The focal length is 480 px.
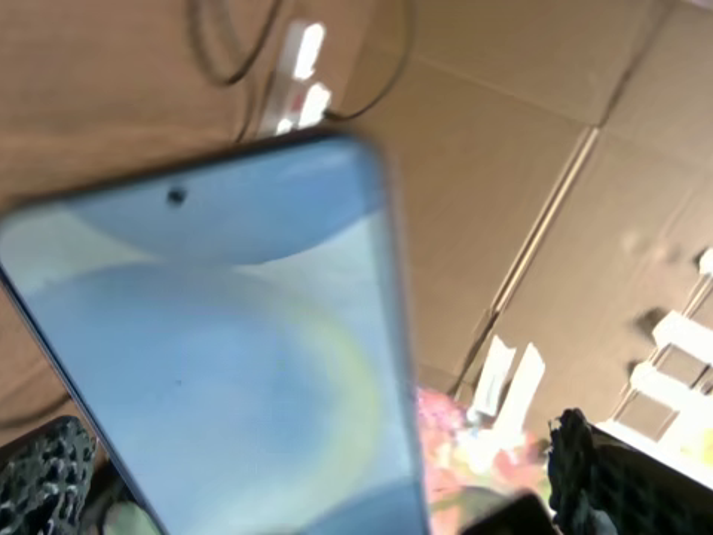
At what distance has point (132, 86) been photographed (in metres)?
0.301

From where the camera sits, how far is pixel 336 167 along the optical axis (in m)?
0.088

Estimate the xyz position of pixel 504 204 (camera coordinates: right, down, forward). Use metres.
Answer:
(0.276, -0.119, 0.929)

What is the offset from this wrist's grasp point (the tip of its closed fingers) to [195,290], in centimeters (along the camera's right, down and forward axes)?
(-2.5, -2.9, 0.1)

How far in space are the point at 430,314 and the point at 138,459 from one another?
3.039 ft

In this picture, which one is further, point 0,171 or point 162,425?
point 0,171

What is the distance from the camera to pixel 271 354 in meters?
0.107

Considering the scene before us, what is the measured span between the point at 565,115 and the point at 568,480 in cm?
89.9

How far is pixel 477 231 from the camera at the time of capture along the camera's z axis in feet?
3.121

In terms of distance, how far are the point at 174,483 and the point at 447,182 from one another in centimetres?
87.0

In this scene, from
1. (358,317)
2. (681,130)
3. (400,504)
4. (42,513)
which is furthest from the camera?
(681,130)

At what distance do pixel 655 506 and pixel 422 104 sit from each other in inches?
35.43

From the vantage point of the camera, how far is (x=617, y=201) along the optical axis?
89.6 cm

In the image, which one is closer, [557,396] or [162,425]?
[162,425]

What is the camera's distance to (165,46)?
317 mm

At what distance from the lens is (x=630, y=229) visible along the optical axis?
0.906 meters

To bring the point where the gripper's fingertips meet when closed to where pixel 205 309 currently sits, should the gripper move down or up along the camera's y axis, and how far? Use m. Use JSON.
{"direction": "up", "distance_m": 0.025}

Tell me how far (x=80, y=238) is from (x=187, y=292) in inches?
0.87

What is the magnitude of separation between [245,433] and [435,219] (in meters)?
0.870

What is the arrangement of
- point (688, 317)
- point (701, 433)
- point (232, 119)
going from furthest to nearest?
point (701, 433) → point (688, 317) → point (232, 119)

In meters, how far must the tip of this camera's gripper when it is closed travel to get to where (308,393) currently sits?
0.020

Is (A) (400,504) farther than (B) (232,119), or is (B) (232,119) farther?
(B) (232,119)

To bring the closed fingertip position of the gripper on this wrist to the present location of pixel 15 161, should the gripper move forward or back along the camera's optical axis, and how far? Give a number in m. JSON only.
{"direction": "forward", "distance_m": 0.140}

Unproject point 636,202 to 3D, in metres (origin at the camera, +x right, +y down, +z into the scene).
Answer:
(0.498, -0.115, 0.891)

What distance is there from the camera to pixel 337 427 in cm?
12.1

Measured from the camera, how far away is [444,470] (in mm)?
1122

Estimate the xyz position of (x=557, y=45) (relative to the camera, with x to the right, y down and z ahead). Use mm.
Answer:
(342, -380, 844)
